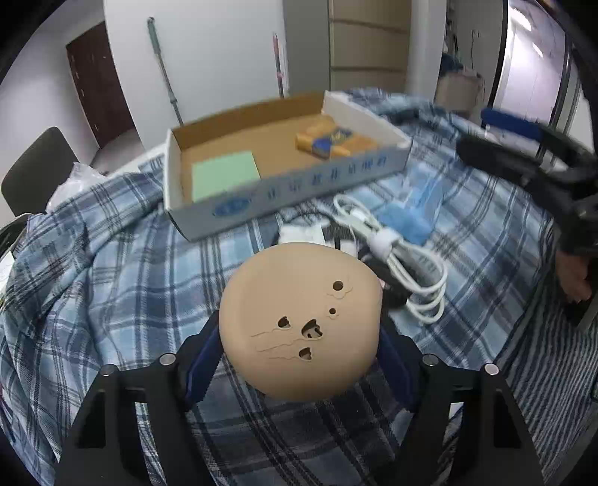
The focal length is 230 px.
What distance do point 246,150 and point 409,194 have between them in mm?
194

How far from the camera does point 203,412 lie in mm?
103

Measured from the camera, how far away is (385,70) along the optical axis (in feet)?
2.779

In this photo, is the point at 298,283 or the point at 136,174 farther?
the point at 136,174

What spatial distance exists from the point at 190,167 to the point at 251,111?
0.119 metres

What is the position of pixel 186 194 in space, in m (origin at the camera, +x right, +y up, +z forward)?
(-0.117, 0.061, 0.214)

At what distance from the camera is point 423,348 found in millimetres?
122

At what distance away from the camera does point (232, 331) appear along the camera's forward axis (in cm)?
9.4

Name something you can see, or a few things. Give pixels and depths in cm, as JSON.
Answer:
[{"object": "tan soft round cushion", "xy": [301, 322], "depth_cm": 9.7}, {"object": "plaid cloth", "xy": [112, 284], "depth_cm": 15.7}]

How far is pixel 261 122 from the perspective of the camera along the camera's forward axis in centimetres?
29.3

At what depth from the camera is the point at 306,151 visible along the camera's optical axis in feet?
0.829

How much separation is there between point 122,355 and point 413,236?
22.7 centimetres

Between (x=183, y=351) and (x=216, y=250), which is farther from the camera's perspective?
(x=216, y=250)

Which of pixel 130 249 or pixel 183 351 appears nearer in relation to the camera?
pixel 183 351

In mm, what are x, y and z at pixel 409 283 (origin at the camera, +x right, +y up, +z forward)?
(68, -19, 130)

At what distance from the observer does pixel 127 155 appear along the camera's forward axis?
2014mm

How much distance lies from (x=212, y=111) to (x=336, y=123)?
1.127 metres

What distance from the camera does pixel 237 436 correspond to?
9.6 centimetres
